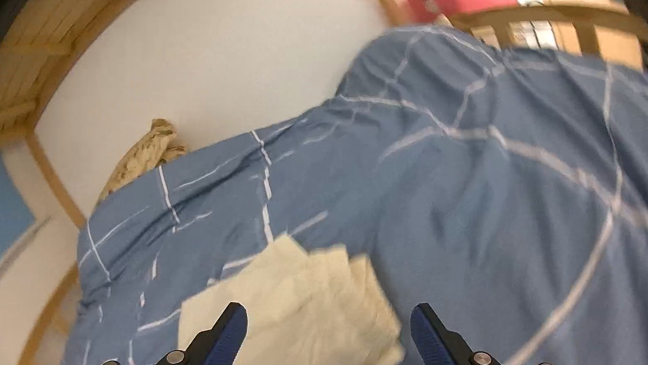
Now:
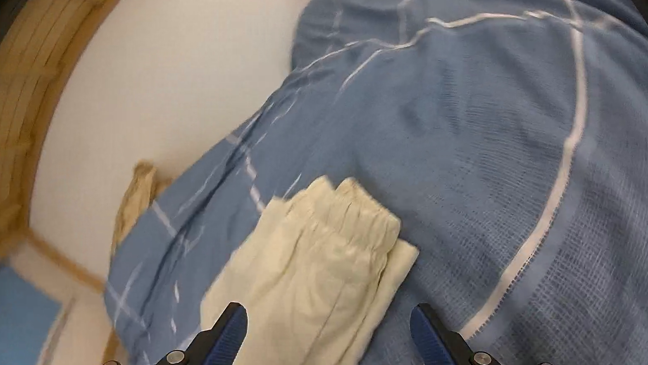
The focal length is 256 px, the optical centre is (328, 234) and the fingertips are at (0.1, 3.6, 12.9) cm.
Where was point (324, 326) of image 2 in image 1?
out of view
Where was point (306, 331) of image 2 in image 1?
out of view
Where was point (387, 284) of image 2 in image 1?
out of view
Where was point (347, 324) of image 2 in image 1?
out of view
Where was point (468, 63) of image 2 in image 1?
[507, 200]
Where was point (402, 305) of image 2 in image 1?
out of view
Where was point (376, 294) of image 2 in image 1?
out of view
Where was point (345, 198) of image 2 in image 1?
[362, 288]
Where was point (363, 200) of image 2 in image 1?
[372, 294]
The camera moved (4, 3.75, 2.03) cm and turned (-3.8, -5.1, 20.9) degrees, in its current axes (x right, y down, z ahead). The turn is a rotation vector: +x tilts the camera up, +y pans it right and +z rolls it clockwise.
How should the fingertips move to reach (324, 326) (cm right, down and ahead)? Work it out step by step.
Match in image 1: out of view, so can't triangulate
Estimated depth ≈ 13.2 cm
Right of the camera ≈ -0.2 cm
Down from the camera ≈ 5.0 cm
From the fingertips = (right, down, depth) − fingertips = (-0.2, 5.0, 13.2) − (0.1, 3.6, 12.9) = (-0.3, 1.4, 0.3) cm
Between the fingers? maybe
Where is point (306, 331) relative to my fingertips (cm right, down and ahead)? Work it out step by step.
Match in image 1: out of view, so can't triangulate
Estimated depth ≈ 13.5 cm
Right of the camera ≈ -1.3 cm
Down from the camera ≈ 5.4 cm
From the fingertips = (right, down, depth) − fingertips = (-1.3, 5.4, 13.5) − (0.1, 3.6, 12.9) = (-1.4, 1.8, 0.6) cm
Between the fingers? no
